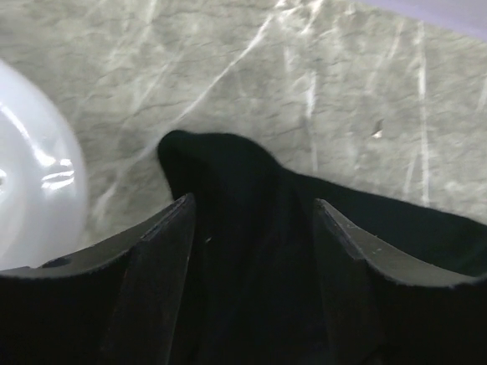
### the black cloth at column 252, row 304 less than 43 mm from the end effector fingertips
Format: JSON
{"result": false}

